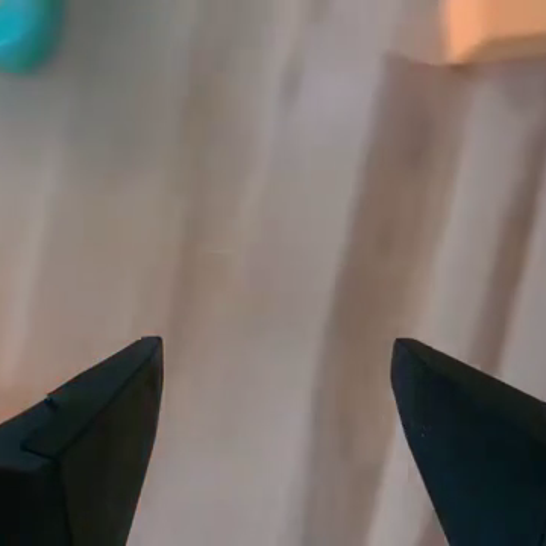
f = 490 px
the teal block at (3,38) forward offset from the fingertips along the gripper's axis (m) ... 0.08
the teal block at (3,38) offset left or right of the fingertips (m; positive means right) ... -0.09
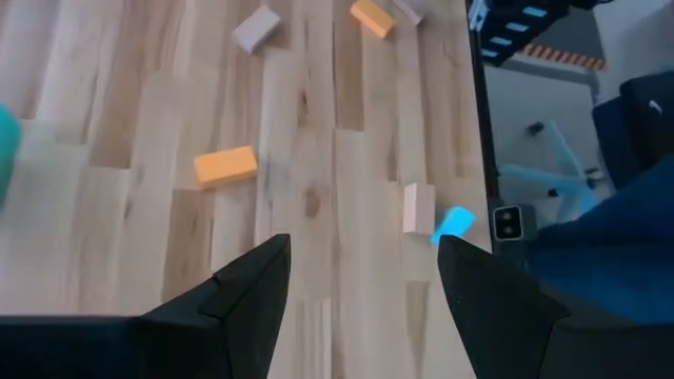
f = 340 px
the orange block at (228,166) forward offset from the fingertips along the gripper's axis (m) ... 0.25
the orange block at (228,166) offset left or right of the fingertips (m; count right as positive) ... -0.13
